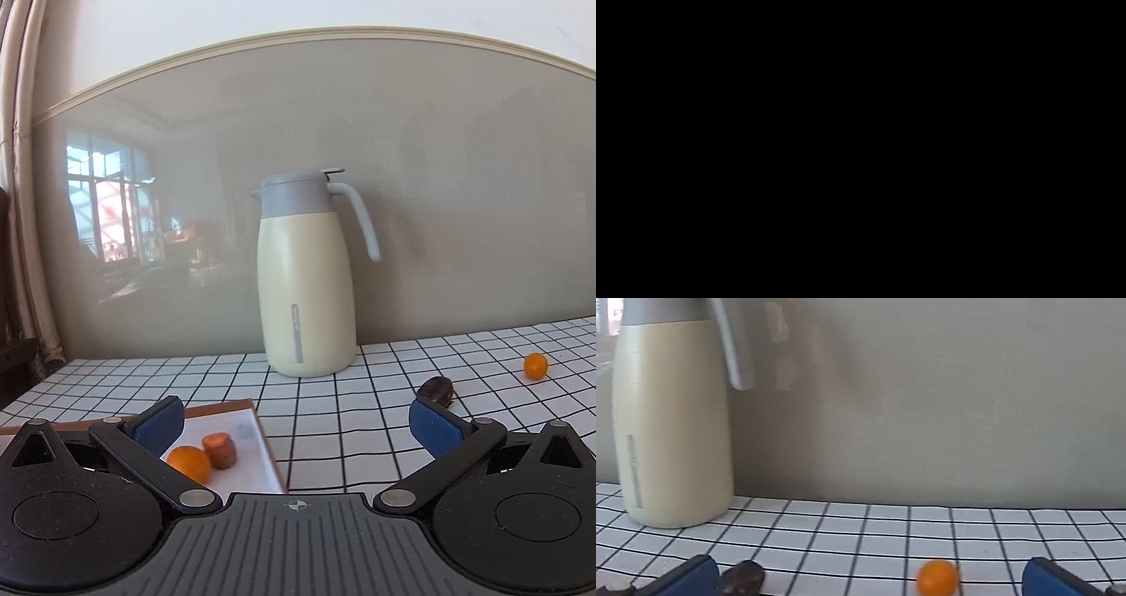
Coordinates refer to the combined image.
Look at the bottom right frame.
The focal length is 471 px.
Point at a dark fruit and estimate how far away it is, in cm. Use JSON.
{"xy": [742, 584], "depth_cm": 33.5}
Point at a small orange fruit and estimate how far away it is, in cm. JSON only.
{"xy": [938, 581], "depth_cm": 34.9}
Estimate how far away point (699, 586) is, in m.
0.11
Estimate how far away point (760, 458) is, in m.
0.58
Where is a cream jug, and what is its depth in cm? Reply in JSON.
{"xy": [673, 413], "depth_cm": 43.5}
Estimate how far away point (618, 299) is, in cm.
54.7
